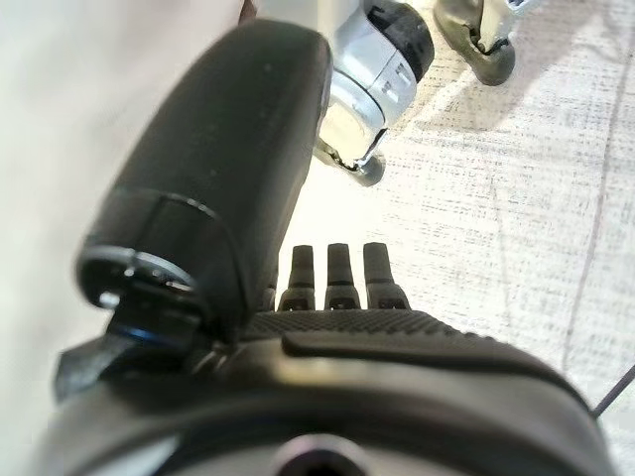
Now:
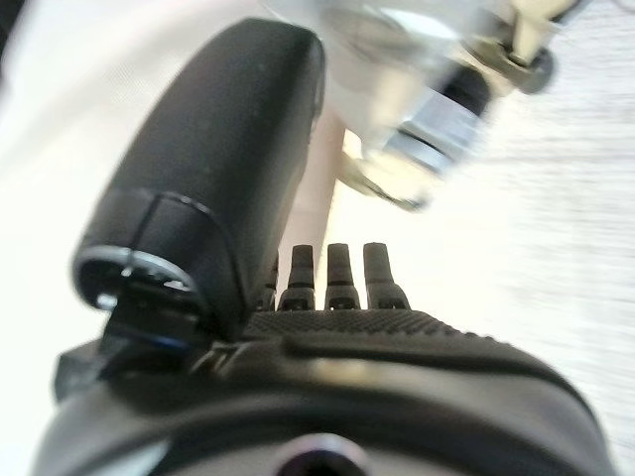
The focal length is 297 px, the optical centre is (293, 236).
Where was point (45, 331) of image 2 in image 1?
out of view
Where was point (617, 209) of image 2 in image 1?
[550, 202]
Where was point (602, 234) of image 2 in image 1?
[534, 223]
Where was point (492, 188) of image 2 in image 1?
[445, 171]
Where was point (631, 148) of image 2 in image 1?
[569, 147]
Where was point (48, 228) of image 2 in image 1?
out of view
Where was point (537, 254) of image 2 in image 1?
[476, 236]
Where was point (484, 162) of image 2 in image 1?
[441, 145]
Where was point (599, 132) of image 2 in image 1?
[544, 129]
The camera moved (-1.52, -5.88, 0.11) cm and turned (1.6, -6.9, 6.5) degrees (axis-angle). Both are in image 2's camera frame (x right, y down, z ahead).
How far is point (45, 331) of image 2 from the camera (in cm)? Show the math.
In image 1: out of view, so can't triangulate
Depth by eye: about 31.8 cm
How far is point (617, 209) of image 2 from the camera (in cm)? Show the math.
In image 1: (550, 202)
Lens distortion: small
Corrected for the turn = (550, 202) rotated by (-1.6, 6.9, -6.5) degrees = (613, 172)
Parallax in y = 172 - 209 = -37 px
Pixels from centre = 172 - 236 = -64 px
Depth = (focal length * move down - pixels from centre * move ahead) / parallax = (297 * (-5.88) - (-64) * 0.11) / (-37) = (-1746.36 - (-7.04)) / (-37) = -1739.32 / (-37) = 47.0 cm
